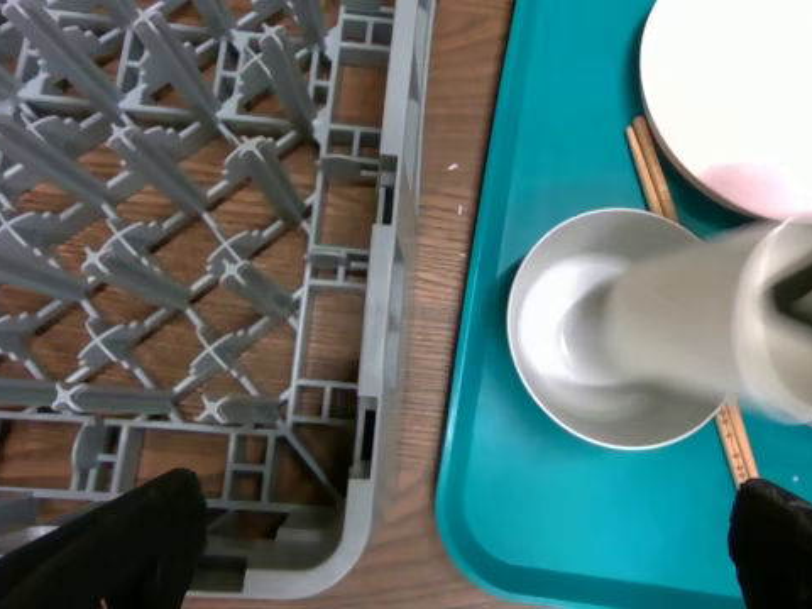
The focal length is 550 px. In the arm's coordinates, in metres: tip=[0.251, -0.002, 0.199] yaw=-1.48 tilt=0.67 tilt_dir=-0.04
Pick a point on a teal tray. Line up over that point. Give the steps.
Teal tray: at (582, 525)
Spot straight below the gripper: (428, 447)
Gap right in the image ≈ 0.084 m
Gap up in the image ≈ -0.040 m
Image right, in the arm's axes = (cos(yaw), sin(yaw)) = (cos(-1.48), sin(-1.48)) = (0.091, -0.996)
Image up, in the arm's axes = (-sin(yaw), cos(yaw)) = (0.996, 0.091)
Move = gap right × image right + gap up × image up = 0.084 × (0.091, -0.996) + (-0.040) × (0.996, 0.091) = (-0.032, -0.087) m
New position = tip + move = (0.251, -0.002) + (-0.032, -0.087) = (0.219, -0.089) m
Length of the move = √((-0.032)² + (-0.087)²) = 0.093 m
Lined up to begin with (within 0.02 m)? 0.093 ≥ 0.02, so no
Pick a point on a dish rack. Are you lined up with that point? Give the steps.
Dish rack: at (98, 95)
Spot straight below the gripper: (428, 447)
Gap right in the image ≈ -0.173 m
Gap up in the image ≈ 0.173 m
Image right, in the arm's axes = (cos(yaw), sin(yaw)) = (cos(-1.48), sin(-1.48)) = (0.091, -0.996)
Image up, in the arm's axes = (-sin(yaw), cos(yaw)) = (0.996, 0.091)
Move = gap right × image right + gap up × image up = -0.173 × (0.091, -0.996) + 0.173 × (0.996, 0.091) = (0.157, 0.188) m
New position = tip + move = (0.251, -0.002) + (0.157, 0.188) = (0.408, 0.186) m
Length of the move = √(0.157² + 0.188²) = 0.245 m
Lined up (within 0.02 m)? 0.245 ≥ 0.02, so no
